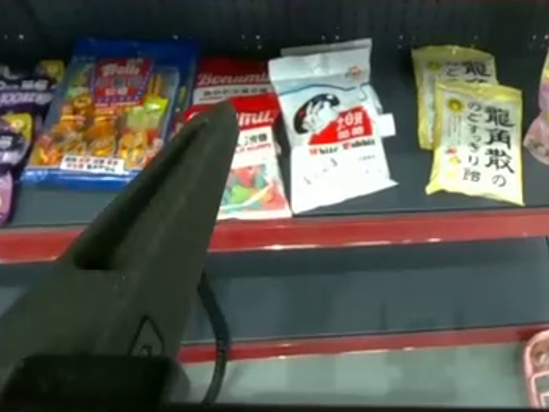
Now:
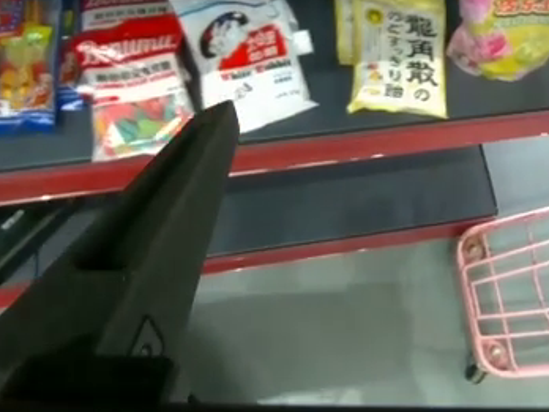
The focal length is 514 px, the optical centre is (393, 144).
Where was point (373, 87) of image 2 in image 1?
[451, 170]
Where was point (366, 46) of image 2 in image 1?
[446, 132]
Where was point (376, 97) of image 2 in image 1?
[454, 180]
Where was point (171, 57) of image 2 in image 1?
[268, 130]
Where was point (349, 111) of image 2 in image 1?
[427, 192]
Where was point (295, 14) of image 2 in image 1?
[381, 101]
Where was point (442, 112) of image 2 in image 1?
[519, 199]
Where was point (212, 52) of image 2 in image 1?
[304, 129]
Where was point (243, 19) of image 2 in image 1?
[335, 101]
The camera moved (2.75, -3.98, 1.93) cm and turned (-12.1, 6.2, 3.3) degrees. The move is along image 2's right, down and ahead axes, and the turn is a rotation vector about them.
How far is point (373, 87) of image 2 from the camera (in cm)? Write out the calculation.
Match in image 1: (451, 170)
Lens distortion: small
With the camera's turn undone = (451, 170) rotated by (12.1, -6.2, -3.3) degrees = (394, 59)
Shift in y = 59 - 87 = -28 px
Pixels from centre = 59 - 144 = -85 px
Depth = (focal length * move down - pixels from centre * move ahead) / shift = (514 * (-3.98) - (-85) * 1.93) / (-28) = (-2045.72 - (-164.05)) / (-28) = -1881.67 / (-28) = 67.2 cm
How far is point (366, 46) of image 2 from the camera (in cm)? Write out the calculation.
Match in image 1: (446, 132)
Lens distortion: small
With the camera's turn undone = (446, 132) rotated by (12.1, -6.2, -3.3) degrees = (387, 20)
Shift in y = 20 - 46 = -26 px
Pixels from centre = 20 - 144 = -124 px
Depth = (focal length * move down - pixels from centre * move ahead) / shift = (514 * (-3.98) - (-124) * 1.93) / (-26) = (-2045.72 - (-239.32)) / (-26) = -1806.4 / (-26) = 69.5 cm
